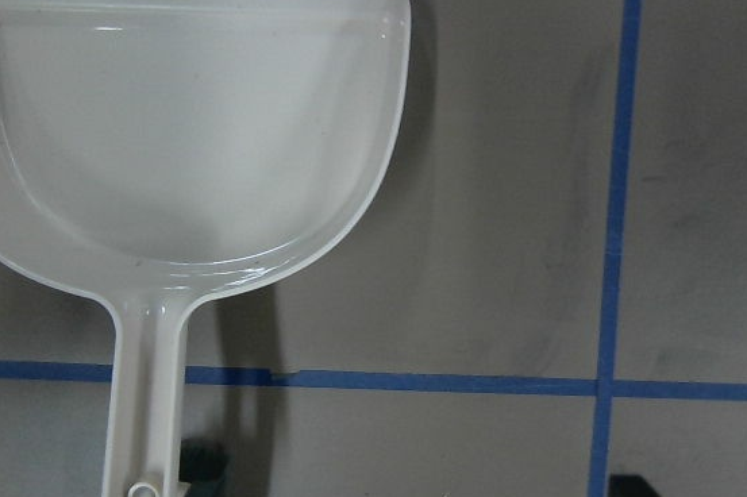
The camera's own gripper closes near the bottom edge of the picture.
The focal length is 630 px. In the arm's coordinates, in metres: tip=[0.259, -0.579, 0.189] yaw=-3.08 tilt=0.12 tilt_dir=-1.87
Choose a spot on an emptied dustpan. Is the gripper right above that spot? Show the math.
Emptied dustpan: at (191, 133)
Spot straight below the gripper: (378, 373)
Offset right in the image ≈ -0.099 m
Offset up in the image ≈ 0.134 m
Image right, in the arm's axes = (cos(yaw), sin(yaw)) = (cos(-3.08), sin(-3.08)) = (-0.998, -0.062)
Image up, in the arm's axes = (-sin(yaw), cos(yaw)) = (0.062, -0.998)
Move = offset right · image right + offset up · image up = -0.099 · (-0.998, -0.062) + 0.134 · (0.062, -0.998) = (0.107, -0.128) m
New position = tip + move = (0.259, -0.579) + (0.107, -0.128) = (0.366, -0.707) m
Distance to move = √(0.107² + (-0.128)²) = 0.167 m
Lined up (within 0.02 m)? 0.167 ≥ 0.02, so no
